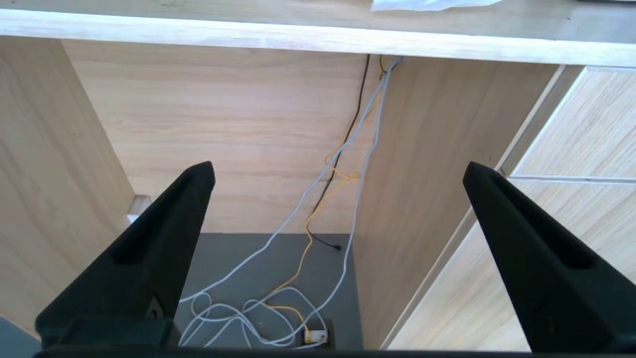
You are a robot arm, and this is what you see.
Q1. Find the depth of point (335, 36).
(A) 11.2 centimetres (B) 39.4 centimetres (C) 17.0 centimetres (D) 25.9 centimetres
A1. (D)

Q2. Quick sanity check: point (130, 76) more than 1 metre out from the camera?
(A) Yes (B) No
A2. (B)

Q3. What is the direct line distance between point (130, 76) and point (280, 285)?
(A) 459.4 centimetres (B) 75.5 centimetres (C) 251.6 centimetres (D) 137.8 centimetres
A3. (B)

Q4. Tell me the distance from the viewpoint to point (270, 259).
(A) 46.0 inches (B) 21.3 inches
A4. (A)

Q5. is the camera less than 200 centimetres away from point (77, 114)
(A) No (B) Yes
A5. (B)

